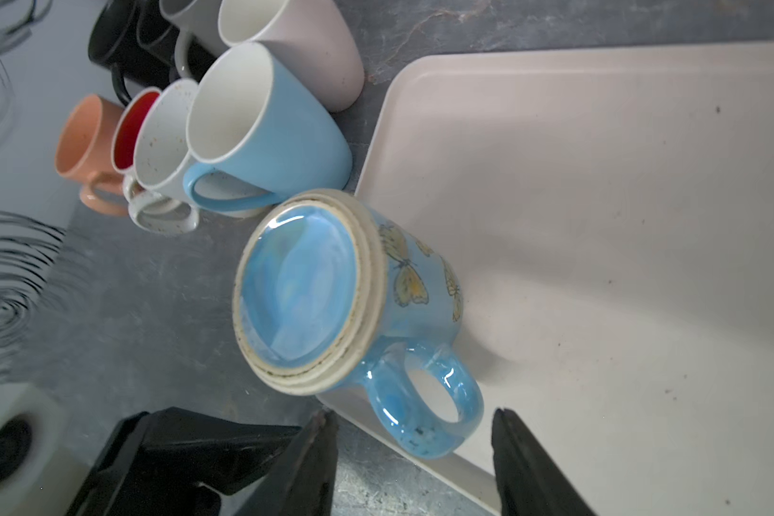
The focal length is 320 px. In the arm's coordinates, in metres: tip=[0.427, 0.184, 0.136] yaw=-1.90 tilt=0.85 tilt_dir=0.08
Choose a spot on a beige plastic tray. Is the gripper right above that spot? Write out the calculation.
Beige plastic tray: pixel (644, 196)
Where the gripper would land: (458, 400)
Error right in the image ≈ 0.098 m
Error up in the image ≈ 0.099 m
Image right, in the arm's axes = (cos(yaw), sin(yaw)) = (cos(-1.90), sin(-1.90)) = (-0.323, -0.946)
Image up, in the arm's axes = (-sin(yaw), cos(yaw)) = (0.946, -0.323)
Move = error right × image right + error up × image up = 0.098 × (-0.323, -0.946) + 0.099 × (0.946, -0.323) = (0.062, -0.125) m
New position = tip + move = (0.427, 0.184) + (0.062, -0.125) = (0.489, 0.059) m
Distance to move = √(0.062² + (-0.125)²) = 0.140 m
Lined up (within 0.02 m)? 0.140 ≥ 0.02, so no
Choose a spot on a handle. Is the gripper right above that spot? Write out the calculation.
Handle: pixel (428, 436)
Where the gripper would land: (458, 400)
Error right in the image ≈ -0.007 m
Error up in the image ≈ -0.011 m
Image right, in the arm's axes = (cos(yaw), sin(yaw)) = (cos(-1.90), sin(-1.90)) = (-0.323, -0.946)
Image up, in the arm's axes = (-sin(yaw), cos(yaw)) = (0.946, -0.323)
Move = error right × image right + error up × image up = -0.007 × (-0.323, -0.946) + (-0.011) × (0.946, -0.323) = (-0.008, 0.010) m
New position = tip + move = (0.427, 0.184) + (-0.008, 0.010) = (0.419, 0.194) m
Distance to move = √((-0.008)² + 0.010²) = 0.013 m
Lined up (within 0.02 m)? 0.013 < 0.02, so yes
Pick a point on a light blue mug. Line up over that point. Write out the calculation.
Light blue mug: pixel (349, 297)
Where the gripper would land: (458, 400)
Error right in the image ≈ -0.029 m
Error up in the image ≈ 0.038 m
Image right, in the arm's axes = (cos(yaw), sin(yaw)) = (cos(-1.90), sin(-1.90)) = (-0.323, -0.946)
Image up, in the arm's axes = (-sin(yaw), cos(yaw)) = (0.946, -0.323)
Move = error right × image right + error up × image up = -0.029 × (-0.323, -0.946) + 0.038 × (0.946, -0.323) = (0.045, 0.015) m
New position = tip + move = (0.427, 0.184) + (0.045, 0.015) = (0.472, 0.199) m
Distance to move = √(0.045² + 0.015²) = 0.047 m
Lined up before the move (within 0.02 m)? 0.047 ≥ 0.02, so no
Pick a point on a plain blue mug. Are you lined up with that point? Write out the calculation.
Plain blue mug: pixel (263, 133)
Where the gripper would land: (458, 400)
Error right in the image ≈ -0.110 m
Error up in the image ≈ 0.139 m
Image right, in the arm's axes = (cos(yaw), sin(yaw)) = (cos(-1.90), sin(-1.90)) = (-0.323, -0.946)
Image up, in the arm's axes = (-sin(yaw), cos(yaw)) = (0.946, -0.323)
Move = error right × image right + error up × image up = -0.110 × (-0.323, -0.946) + 0.139 × (0.946, -0.323) = (0.167, 0.059) m
New position = tip + move = (0.427, 0.184) + (0.167, 0.059) = (0.594, 0.243) m
Distance to move = √(0.167² + 0.059²) = 0.177 m
Lined up (within 0.02 m)? 0.177 ≥ 0.02, so no
